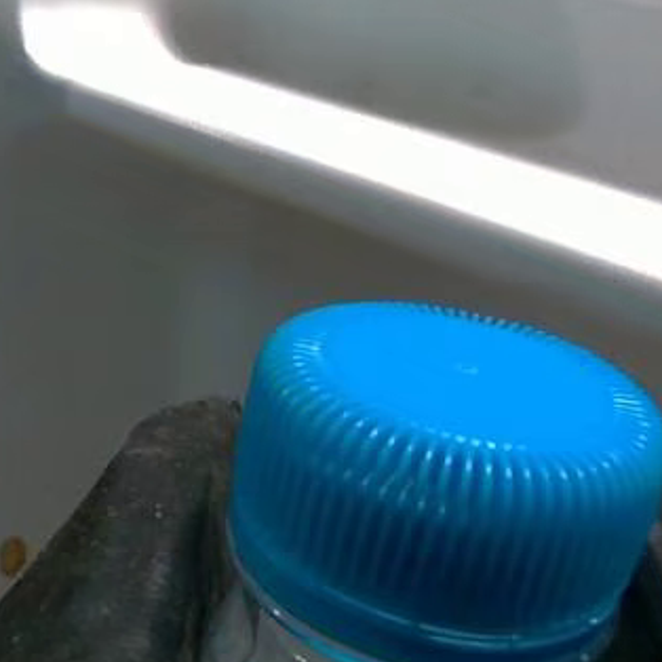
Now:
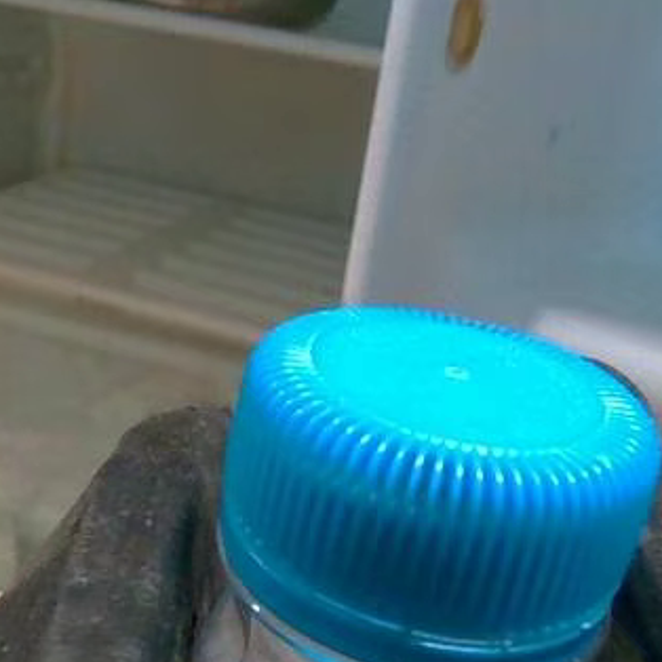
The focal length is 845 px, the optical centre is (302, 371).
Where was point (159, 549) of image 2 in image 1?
on the gripper
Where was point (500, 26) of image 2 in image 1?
hidden
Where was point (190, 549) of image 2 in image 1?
on the gripper
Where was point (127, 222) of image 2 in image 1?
out of view
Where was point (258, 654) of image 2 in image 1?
moved
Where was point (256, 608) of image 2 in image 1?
moved
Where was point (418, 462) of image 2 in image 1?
moved
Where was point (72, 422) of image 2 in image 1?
out of view
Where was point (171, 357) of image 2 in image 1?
out of view
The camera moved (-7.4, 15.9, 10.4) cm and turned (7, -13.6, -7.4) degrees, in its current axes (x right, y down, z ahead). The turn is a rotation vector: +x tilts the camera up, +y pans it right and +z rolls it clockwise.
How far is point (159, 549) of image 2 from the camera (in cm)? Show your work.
Match in image 1: it moves with the camera, so can't triangulate
Estimated depth ~ 6.5 cm
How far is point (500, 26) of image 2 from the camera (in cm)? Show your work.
Match in image 1: hidden, so can't triangulate
Estimated depth ~ 16.2 cm
